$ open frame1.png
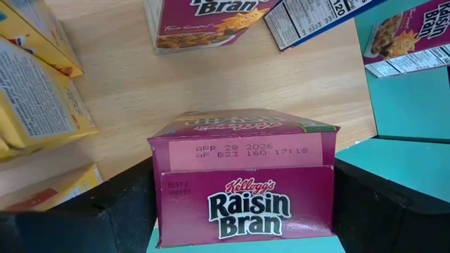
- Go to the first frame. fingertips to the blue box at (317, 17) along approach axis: 10.2 cm.
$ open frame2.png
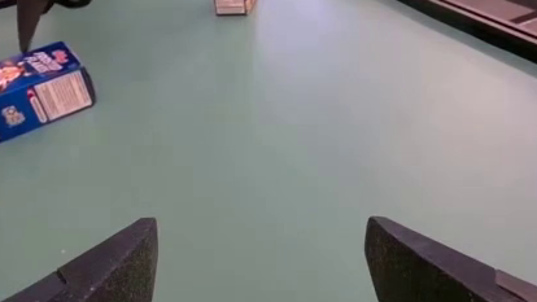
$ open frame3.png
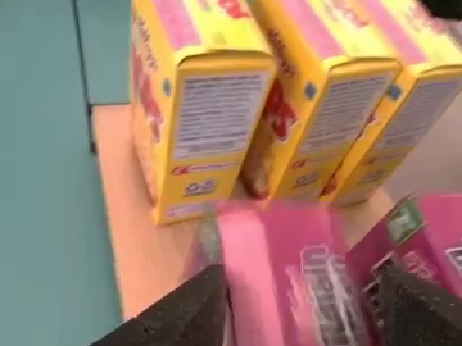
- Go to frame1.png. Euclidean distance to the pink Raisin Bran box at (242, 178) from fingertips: 2.3 cm.
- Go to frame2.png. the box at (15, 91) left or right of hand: Left.
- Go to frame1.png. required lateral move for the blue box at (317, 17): Right.
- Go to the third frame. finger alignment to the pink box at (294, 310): 0.3 cm left, then 0.5 cm down.
